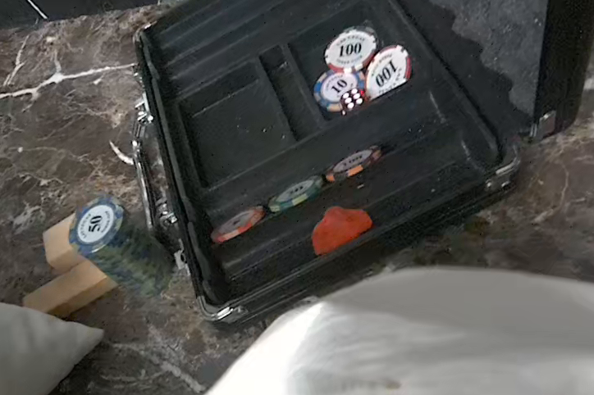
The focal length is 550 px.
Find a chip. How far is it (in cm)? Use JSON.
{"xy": [249, 215], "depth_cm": 36.8}
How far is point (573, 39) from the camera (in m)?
0.25
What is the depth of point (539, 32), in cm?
27.7
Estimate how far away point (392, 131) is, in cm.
37.5
